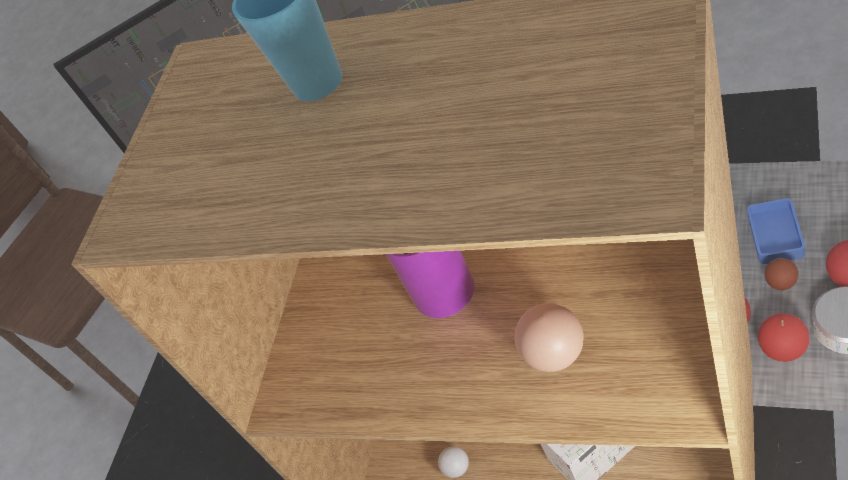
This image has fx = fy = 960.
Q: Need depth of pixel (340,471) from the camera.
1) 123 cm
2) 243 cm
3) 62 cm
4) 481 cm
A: 1)
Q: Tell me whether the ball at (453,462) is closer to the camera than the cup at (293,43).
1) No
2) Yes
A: 1)
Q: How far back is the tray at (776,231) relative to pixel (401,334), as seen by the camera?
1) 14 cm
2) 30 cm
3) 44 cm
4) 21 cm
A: 2)
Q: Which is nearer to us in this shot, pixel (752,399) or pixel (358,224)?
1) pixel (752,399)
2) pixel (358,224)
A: 2)
